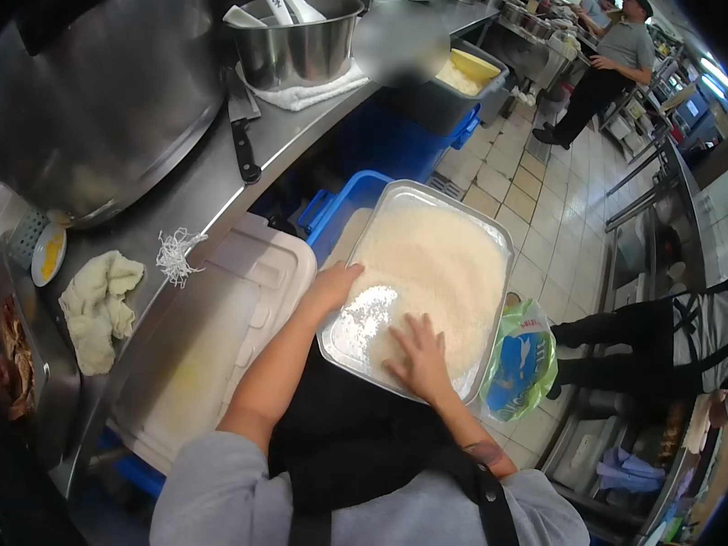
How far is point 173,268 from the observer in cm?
25.1

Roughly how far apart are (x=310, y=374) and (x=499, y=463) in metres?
0.431

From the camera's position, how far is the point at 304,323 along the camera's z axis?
405 mm

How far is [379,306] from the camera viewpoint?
56.3 cm

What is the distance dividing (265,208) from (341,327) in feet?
2.396

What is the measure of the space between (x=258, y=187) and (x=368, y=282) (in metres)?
0.319

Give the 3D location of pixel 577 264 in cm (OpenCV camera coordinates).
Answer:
(133.3, -7.0, 137.7)

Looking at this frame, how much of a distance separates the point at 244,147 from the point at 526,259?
1429mm

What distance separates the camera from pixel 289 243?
473 mm

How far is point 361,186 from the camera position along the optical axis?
31.83 inches

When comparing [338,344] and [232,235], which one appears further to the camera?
[338,344]

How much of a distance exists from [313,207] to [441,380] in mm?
466

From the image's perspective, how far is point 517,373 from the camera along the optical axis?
76.1 centimetres

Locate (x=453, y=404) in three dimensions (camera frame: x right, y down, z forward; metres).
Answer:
(0.154, 0.221, 0.420)

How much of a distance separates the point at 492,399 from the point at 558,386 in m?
0.751

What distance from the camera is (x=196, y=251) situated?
27.4 cm

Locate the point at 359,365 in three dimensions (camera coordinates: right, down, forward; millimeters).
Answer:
(-7, 177, 517)

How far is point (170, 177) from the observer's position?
0.909 feet

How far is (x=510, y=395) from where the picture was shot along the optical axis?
0.686 metres
